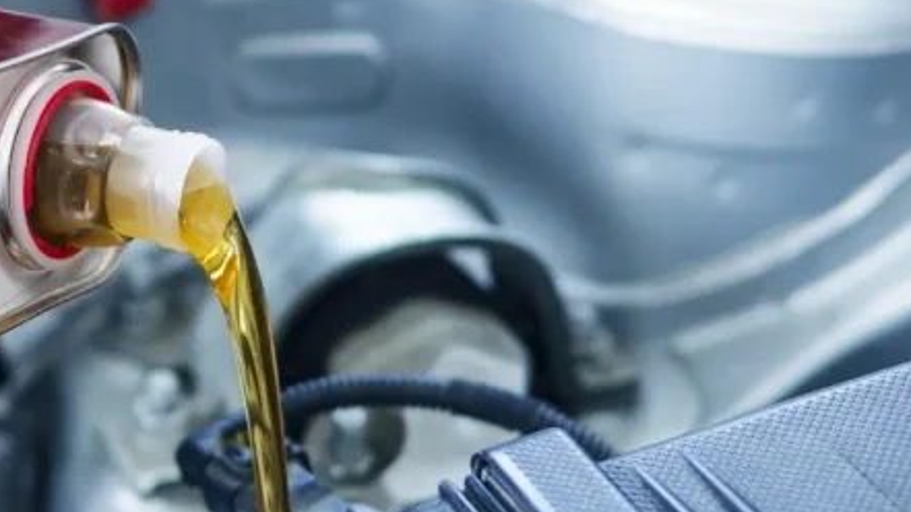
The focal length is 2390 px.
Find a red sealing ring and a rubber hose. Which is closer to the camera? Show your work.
Red sealing ring: pixel (34, 160), depth ≈ 52.9 cm
Rubber hose: pixel (434, 401), depth ≈ 64.4 cm
Comparison: 52.9 < 64.4
Closer to the camera: red sealing ring
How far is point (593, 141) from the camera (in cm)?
82.9
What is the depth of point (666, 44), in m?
0.795
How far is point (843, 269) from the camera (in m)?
0.801
